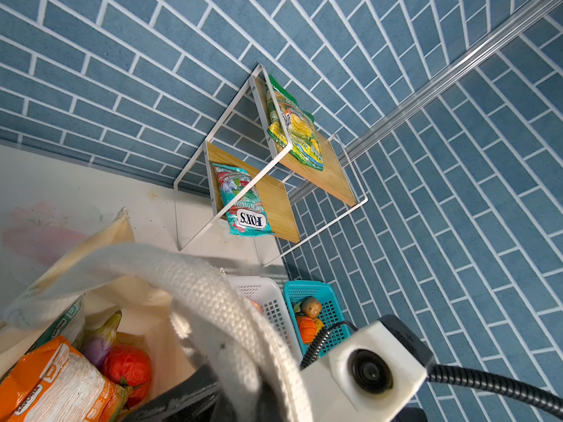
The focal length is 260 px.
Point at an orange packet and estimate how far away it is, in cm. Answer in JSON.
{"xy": [52, 409], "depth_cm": 22.3}
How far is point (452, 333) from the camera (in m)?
0.630
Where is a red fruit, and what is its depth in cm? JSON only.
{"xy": [127, 366], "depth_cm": 31.3}
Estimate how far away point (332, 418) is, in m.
0.120
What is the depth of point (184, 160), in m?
0.668
